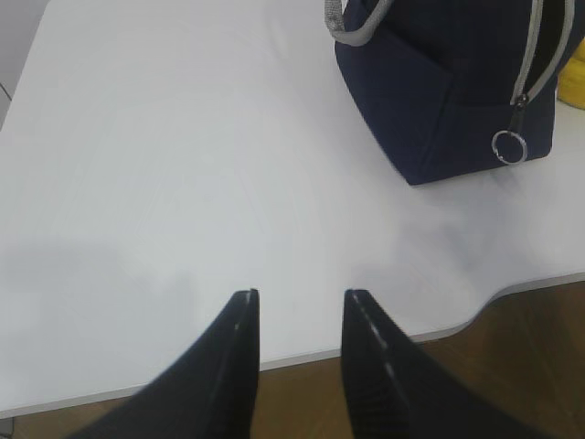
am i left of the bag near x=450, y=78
Yes.
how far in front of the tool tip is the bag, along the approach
23.9 centimeters.
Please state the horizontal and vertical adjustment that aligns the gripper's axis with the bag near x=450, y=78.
11.1 centimeters to the right / 4.0 centimeters up.
